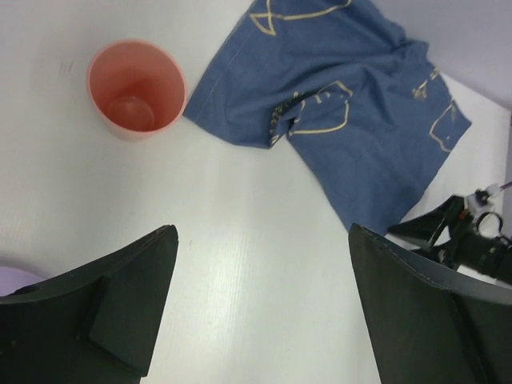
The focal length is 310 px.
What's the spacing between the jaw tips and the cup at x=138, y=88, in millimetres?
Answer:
306
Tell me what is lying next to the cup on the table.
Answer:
A crumpled blue cloth is lying next to the cup.
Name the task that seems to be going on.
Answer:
Possibly folding or moving a cloth
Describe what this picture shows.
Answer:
Two dark gripper fingers reach over a white surface holding a reddish-orange cup, a crumpled blue cloth with yellowish line markings, part of a purple object and a black mechanical-looking object.
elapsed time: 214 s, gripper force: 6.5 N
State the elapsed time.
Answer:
214 s
